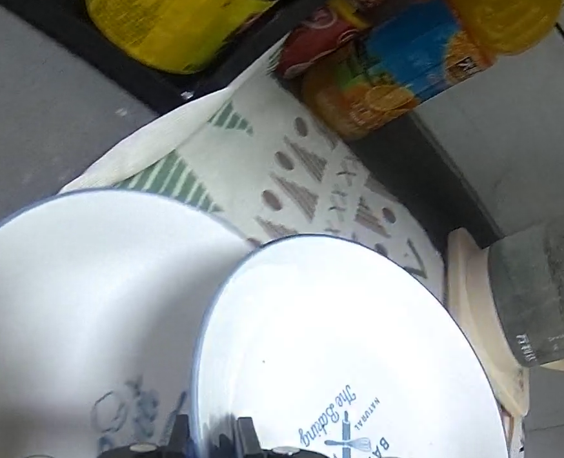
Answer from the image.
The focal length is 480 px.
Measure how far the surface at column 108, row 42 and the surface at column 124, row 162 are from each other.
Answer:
approximately 8.5 centimetres
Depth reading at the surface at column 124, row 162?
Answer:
approximately 23.1 centimetres
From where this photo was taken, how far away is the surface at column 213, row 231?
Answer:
approximately 22.1 centimetres
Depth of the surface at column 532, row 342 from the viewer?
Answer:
approximately 43.1 centimetres
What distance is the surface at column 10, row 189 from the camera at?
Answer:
approximately 20.7 centimetres
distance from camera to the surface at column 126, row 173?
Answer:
approximately 23.3 centimetres
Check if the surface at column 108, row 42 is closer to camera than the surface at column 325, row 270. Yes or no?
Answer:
no
